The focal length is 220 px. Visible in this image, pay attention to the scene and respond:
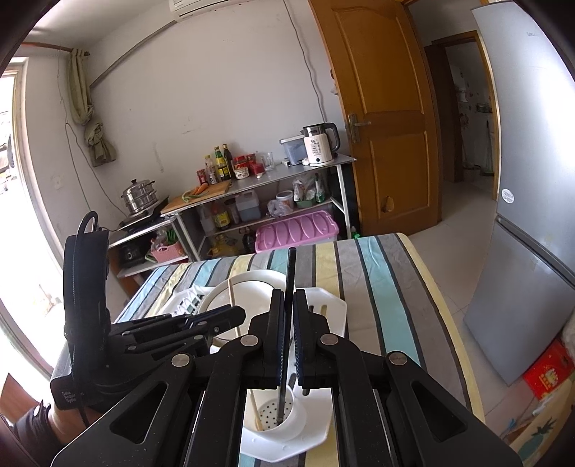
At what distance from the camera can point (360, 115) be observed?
1148 mm

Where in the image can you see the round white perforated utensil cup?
(279, 417)

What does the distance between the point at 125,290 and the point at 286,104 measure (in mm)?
1882

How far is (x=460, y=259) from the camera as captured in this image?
4.005 ft

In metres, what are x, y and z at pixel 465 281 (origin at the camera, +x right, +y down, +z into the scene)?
(1.156, 0.260, 1.059)

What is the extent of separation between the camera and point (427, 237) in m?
1.540

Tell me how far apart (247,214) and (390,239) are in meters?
1.238

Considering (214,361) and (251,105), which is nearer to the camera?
(214,361)

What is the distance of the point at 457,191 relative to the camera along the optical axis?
2.066 metres

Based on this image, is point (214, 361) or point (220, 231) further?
point (220, 231)

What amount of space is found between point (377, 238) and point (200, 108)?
1523 millimetres

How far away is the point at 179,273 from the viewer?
581mm

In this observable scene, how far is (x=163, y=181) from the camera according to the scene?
4.979 feet

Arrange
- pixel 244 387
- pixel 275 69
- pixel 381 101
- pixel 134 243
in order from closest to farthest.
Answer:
pixel 244 387 < pixel 381 101 < pixel 275 69 < pixel 134 243

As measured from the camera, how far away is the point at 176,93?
1228 millimetres

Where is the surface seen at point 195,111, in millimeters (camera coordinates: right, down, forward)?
(-665, -957, 1324)

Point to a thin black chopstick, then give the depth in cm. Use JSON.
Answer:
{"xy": [289, 284], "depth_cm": 12.4}

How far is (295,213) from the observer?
63.93 inches

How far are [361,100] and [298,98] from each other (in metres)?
0.494
